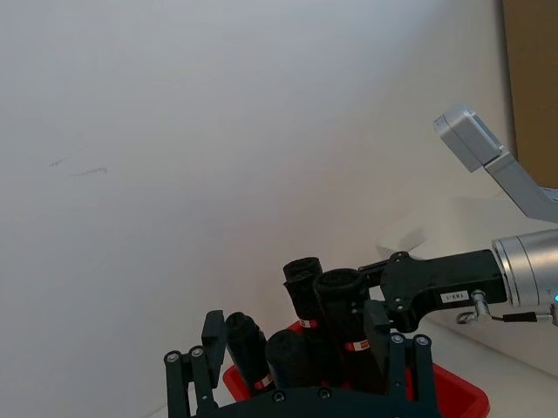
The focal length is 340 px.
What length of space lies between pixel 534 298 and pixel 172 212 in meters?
0.407

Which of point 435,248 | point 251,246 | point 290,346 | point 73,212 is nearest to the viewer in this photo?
point 290,346

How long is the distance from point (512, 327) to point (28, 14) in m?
0.637

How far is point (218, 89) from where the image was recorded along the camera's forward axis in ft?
1.599

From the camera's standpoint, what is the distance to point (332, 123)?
0.582 m

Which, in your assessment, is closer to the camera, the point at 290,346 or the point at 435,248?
the point at 290,346

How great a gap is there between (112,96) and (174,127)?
0.274 ft

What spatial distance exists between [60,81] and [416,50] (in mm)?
597

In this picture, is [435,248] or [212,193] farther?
[435,248]

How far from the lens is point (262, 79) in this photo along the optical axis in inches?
20.35

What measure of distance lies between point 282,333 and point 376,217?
397 millimetres

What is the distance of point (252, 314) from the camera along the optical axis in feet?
1.785

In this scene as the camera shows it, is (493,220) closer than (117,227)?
No

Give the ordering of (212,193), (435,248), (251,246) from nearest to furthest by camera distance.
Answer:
(212,193) < (251,246) < (435,248)

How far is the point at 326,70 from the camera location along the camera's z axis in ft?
1.858

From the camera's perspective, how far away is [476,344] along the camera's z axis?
429 mm

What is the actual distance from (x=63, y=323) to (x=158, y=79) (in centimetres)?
33.1

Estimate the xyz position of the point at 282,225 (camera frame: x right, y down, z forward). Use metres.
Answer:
(0.003, 0.034, 0.555)

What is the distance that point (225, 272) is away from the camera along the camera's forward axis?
1.695 ft

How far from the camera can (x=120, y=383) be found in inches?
18.08

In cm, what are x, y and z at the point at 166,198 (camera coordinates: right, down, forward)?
(-15.5, -0.7, 46.8)

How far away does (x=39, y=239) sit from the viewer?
15.85 inches

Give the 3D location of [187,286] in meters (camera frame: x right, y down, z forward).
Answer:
(-0.133, 0.119, 0.491)
